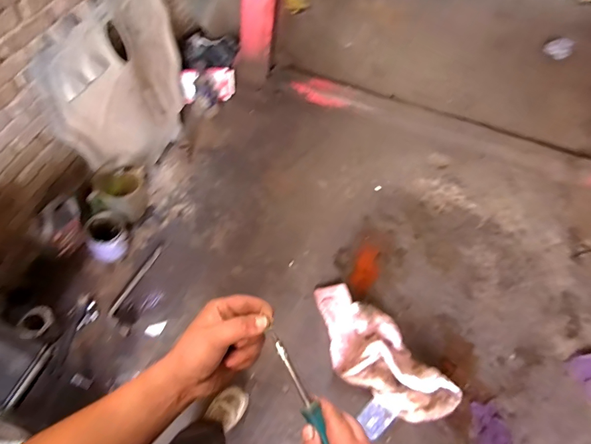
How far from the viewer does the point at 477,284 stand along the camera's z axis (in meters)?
1.84

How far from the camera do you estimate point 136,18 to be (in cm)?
172.0

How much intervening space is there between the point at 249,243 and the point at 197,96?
36.86 inches

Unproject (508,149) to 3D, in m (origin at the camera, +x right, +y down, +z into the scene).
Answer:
(1.327, -0.454, 2.393)

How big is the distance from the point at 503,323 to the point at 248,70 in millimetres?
1936

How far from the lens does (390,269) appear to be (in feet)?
6.13

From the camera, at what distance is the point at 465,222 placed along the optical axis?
6.726 feet

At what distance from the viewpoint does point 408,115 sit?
2.40 meters

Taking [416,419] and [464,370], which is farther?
[464,370]

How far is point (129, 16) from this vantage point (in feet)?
5.48

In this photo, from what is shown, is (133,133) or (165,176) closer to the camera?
(133,133)

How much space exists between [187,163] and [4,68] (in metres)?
0.88

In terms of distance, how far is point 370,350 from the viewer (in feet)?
5.09

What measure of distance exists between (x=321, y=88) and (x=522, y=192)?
135.6 centimetres

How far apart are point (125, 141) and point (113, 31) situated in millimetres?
454

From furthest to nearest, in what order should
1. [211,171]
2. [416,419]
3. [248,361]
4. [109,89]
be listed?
[211,171] → [109,89] → [416,419] → [248,361]

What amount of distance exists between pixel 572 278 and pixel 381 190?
1.03 meters

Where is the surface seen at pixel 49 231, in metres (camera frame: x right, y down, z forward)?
(-0.969, 0.038, 1.510)

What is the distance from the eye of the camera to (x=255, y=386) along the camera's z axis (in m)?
1.47

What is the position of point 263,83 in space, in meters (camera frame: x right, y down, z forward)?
(-0.199, -0.874, 2.421)

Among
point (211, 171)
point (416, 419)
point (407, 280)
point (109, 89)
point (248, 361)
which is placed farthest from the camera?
point (211, 171)

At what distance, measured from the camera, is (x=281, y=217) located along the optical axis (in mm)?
1930

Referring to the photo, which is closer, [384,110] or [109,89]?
[109,89]
